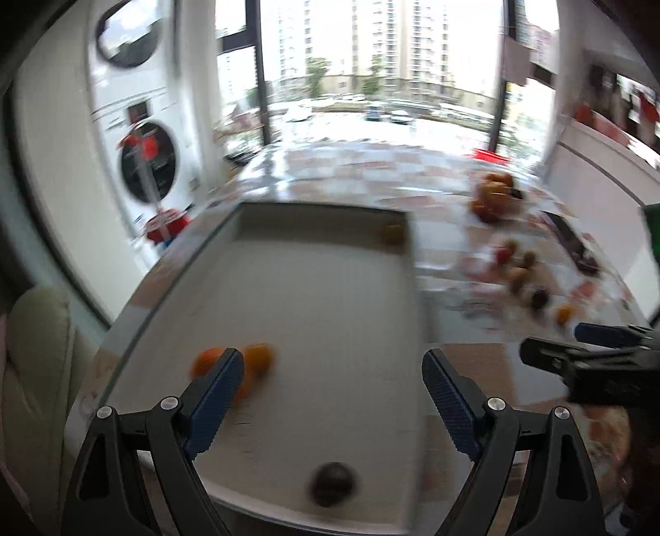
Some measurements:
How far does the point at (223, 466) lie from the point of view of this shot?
11.6 cm

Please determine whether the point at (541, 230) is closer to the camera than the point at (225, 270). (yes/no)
No

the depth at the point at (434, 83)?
186.3 cm

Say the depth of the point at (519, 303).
21.2 cm

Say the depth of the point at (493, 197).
30.9 cm

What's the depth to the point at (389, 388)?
16.2 cm

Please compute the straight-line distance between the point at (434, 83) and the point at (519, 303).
278.9 cm

